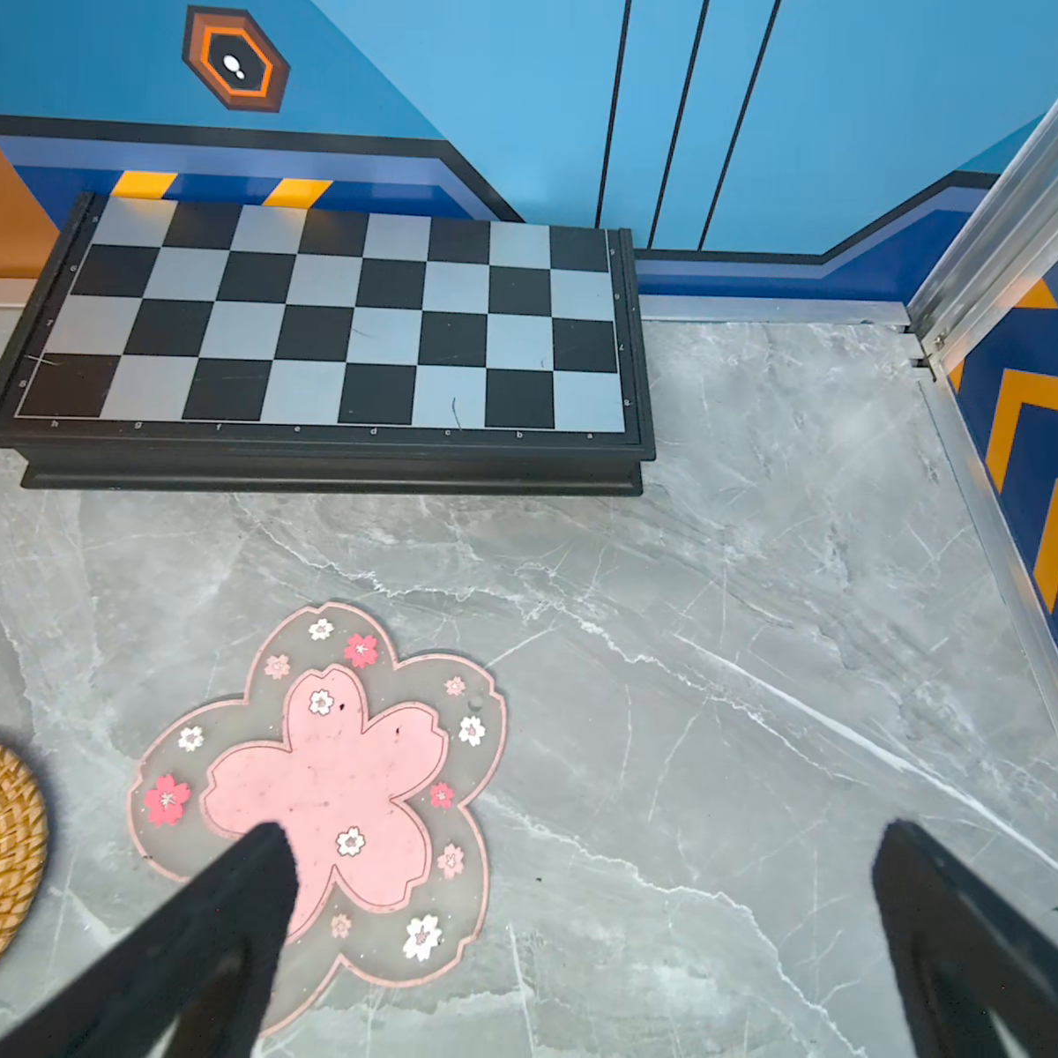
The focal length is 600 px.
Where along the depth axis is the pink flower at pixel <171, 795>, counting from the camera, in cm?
24.6 cm
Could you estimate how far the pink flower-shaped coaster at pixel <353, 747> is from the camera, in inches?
10.3 in
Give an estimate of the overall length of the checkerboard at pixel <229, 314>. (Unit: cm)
29.9 cm
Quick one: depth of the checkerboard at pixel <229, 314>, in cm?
31.0 cm
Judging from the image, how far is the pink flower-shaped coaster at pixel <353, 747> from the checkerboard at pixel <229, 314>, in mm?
216 mm
